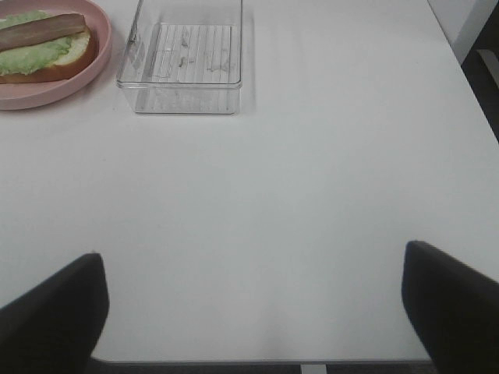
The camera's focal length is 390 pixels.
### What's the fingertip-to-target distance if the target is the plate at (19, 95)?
About 440 mm.

